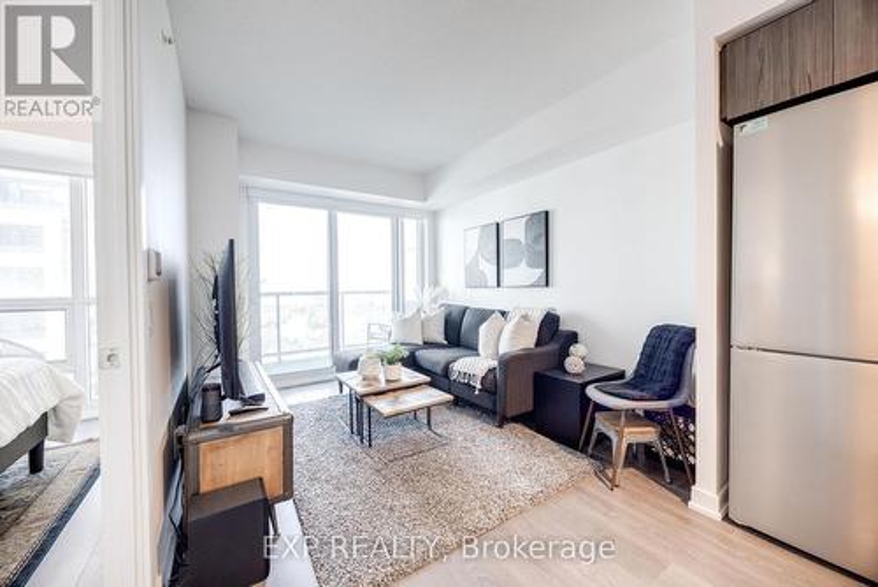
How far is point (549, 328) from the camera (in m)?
3.258
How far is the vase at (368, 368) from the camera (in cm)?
283.8
